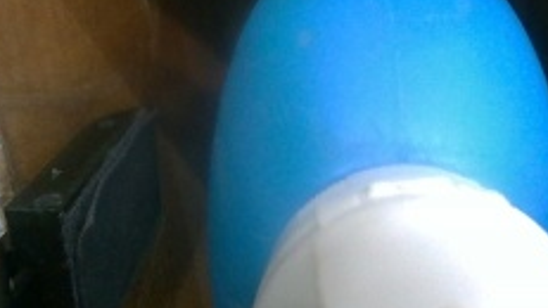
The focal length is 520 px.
Depth to point x=473, y=17, please. about 0.068 m
Guess how far the bottle at x=385, y=140 is from the lens. about 0.062 m
What's the as-the-crow-flies distance from the bottle at x=385, y=140 to point x=423, y=13? about 0.019 m
